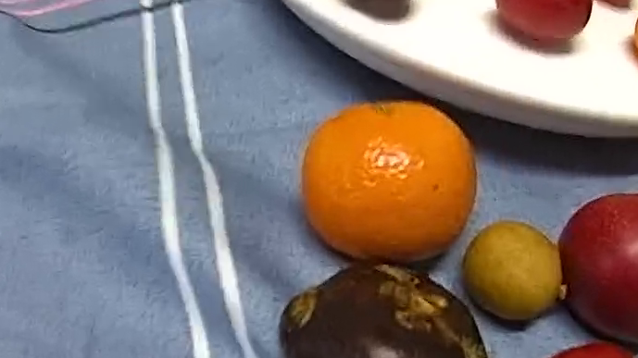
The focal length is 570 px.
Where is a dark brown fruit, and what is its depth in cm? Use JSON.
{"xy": [390, 347], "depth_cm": 11.3}
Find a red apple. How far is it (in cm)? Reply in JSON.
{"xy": [631, 254], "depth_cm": 12.9}
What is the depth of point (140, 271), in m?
0.146
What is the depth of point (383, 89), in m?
0.201
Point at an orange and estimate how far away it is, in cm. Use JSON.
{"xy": [384, 171], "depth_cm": 13.3}
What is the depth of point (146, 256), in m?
0.146
